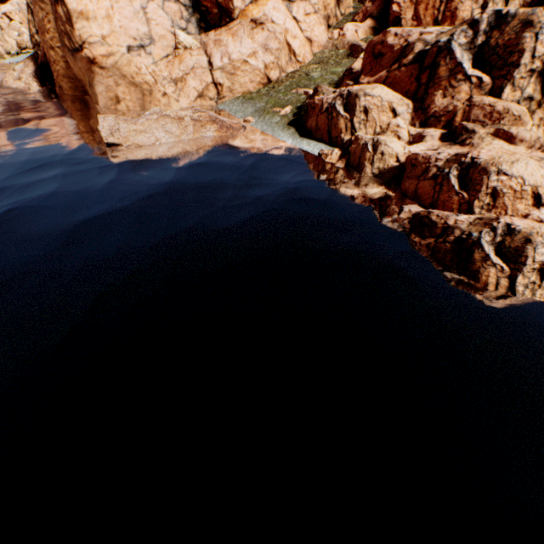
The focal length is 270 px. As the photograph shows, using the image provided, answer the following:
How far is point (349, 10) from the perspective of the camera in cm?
4728

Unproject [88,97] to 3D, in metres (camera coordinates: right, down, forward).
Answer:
(-24.45, -23.32, 36.31)

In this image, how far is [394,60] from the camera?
23.0 metres

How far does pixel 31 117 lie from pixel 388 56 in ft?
116

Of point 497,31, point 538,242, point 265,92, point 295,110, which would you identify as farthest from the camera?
point 265,92

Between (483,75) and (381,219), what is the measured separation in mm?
13363

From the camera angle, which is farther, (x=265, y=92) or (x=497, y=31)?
(x=265, y=92)

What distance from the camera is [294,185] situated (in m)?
18.3

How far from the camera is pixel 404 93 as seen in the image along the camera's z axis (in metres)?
21.6

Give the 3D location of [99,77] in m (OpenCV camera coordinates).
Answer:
(-19.63, -22.15, 31.02)

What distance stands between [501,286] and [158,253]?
1494 cm

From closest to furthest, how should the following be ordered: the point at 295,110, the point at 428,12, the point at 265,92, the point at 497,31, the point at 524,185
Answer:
the point at 524,185 < the point at 497,31 < the point at 295,110 < the point at 265,92 < the point at 428,12

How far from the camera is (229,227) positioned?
14.3 meters

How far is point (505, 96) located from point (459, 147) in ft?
15.5

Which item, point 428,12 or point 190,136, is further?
point 428,12

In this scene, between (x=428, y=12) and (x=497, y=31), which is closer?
(x=497, y=31)

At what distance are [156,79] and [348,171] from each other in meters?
27.8

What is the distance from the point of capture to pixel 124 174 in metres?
18.7

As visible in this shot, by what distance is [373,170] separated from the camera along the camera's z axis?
19.6m

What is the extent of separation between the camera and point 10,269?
1137 centimetres

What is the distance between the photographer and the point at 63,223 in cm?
1408

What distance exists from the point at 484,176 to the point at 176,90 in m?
35.2

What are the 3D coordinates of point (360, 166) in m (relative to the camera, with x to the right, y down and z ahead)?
(6.55, -7.80, 20.05)
